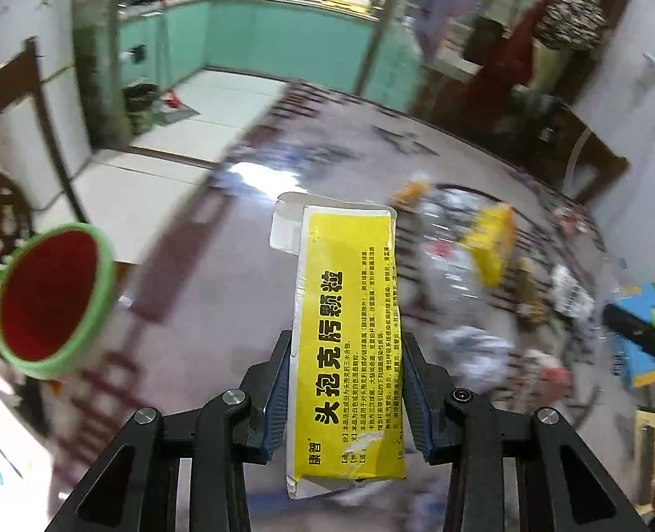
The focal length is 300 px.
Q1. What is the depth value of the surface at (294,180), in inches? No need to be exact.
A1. The depth is 15 in.

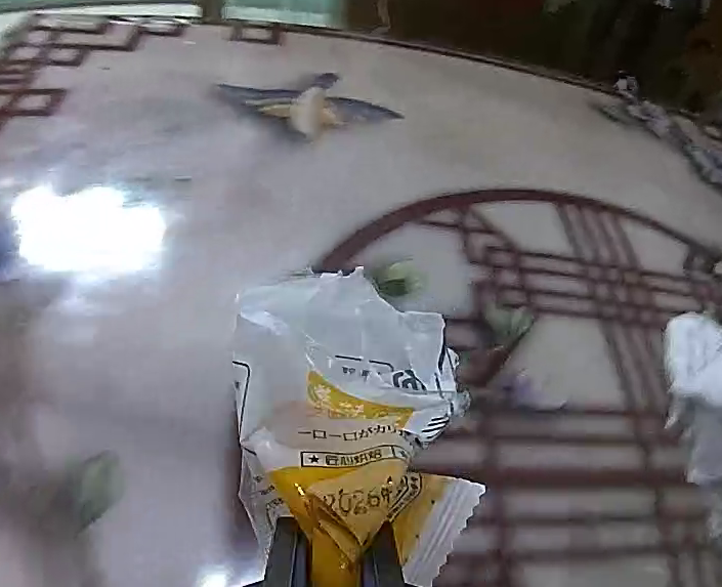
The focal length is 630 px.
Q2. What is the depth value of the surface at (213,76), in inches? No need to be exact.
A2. The depth is 18 in.

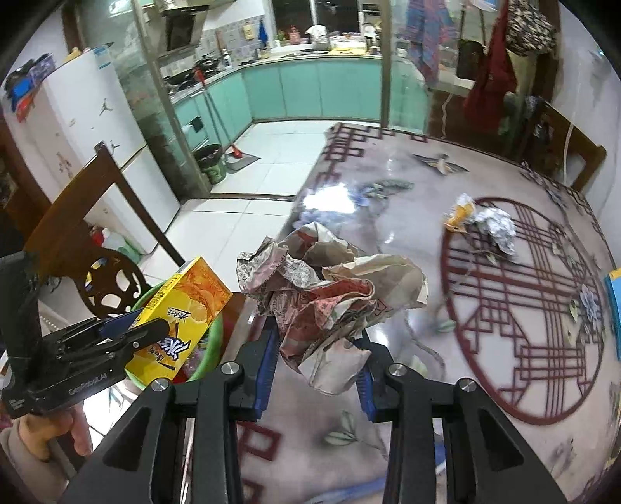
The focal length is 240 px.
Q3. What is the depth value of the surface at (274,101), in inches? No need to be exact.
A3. The depth is 86 in.

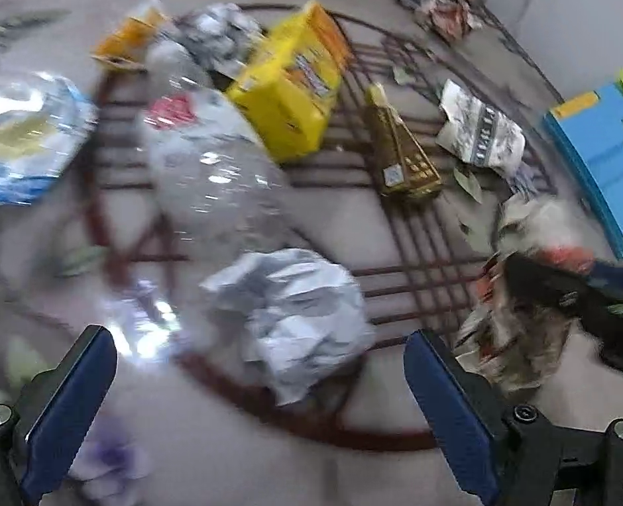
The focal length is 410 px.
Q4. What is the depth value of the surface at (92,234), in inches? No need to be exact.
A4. The depth is 8 in.

